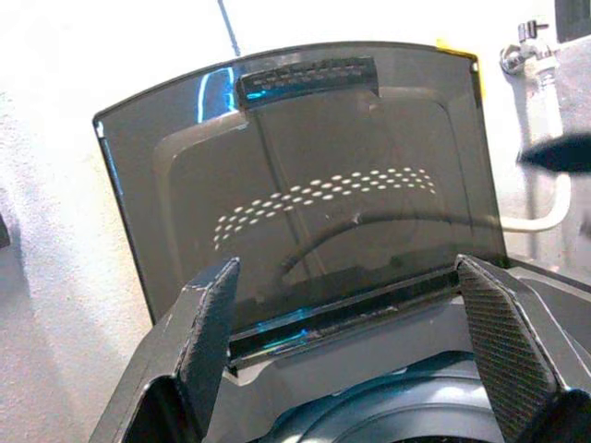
The depth of the point at (x=37, y=161) is 0.508 metres.
Seen from the camera, the point at (x=202, y=190) lies at a depth of 0.405 metres.
Measured from the camera, the point at (x=418, y=219) is 0.471 metres away.
The z-distance from the camera to the point at (x=216, y=182) is 0.407 metres.
The point at (x=358, y=19) appears at a camera distance of 0.591 metres.
Going straight from the point at (x=572, y=341) to the point at (x=202, y=224) covers 0.372 metres.
The range from the camera to the point at (x=572, y=341) is 0.073 metres.
The image puts the point at (x=202, y=224) at a depth of 0.410 metres.
